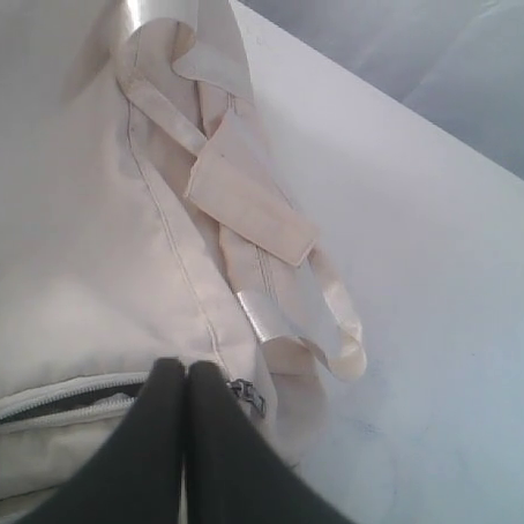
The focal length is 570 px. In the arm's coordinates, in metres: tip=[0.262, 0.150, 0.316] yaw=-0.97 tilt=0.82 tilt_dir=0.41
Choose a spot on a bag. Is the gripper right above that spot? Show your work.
Bag: pixel (58, 212)
Spot straight below the gripper: (83, 489)
Error right in the image ≈ -0.038 m
Error up in the image ≈ 0.152 m
Image right, in the arm's axes = (cos(yaw), sin(yaw)) = (cos(-0.97), sin(-0.97)) = (0.565, -0.825)
Image up, in the arm's axes = (-sin(yaw), cos(yaw)) = (0.825, 0.565)
Move = error right * image right + error up * image up = -0.038 * (0.565, -0.825) + 0.152 * (0.825, 0.565) = (0.104, 0.117) m
New position = tip + move = (0.262, 0.150) + (0.104, 0.117) = (0.366, 0.267) m
Distance to move = sqrt(0.104^2 + 0.117^2) = 0.157 m
Lined up (within 0.02 m)? 0.157 >= 0.02, so no
